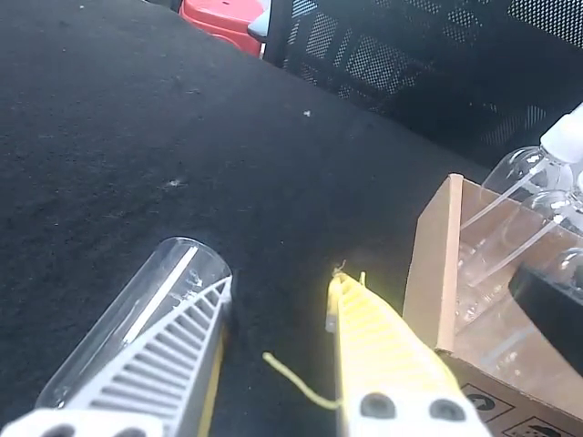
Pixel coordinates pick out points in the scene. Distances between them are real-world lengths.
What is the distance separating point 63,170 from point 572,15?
49.1 cm

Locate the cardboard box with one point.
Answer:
[433, 272]

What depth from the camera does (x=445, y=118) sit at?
53.8 centimetres

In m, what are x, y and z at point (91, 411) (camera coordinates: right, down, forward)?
(-0.033, 0.034, 0.072)

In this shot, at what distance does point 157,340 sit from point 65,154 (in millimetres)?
197

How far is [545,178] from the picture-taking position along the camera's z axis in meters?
0.221

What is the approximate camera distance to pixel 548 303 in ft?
0.489

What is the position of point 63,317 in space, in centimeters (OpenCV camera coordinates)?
(-9.8, 4.7, 18.7)

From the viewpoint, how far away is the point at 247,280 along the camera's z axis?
22.9 centimetres

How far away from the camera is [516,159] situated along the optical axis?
0.793ft

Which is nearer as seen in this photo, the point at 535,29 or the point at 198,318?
the point at 198,318

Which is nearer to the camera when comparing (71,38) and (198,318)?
(198,318)

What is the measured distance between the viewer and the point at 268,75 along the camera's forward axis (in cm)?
38.9

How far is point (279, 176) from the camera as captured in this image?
29.7 cm

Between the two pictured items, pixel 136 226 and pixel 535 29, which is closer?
pixel 136 226

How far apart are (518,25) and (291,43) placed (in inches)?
10.36

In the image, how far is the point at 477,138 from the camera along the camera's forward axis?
21.28 inches

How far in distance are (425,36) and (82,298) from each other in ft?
1.505
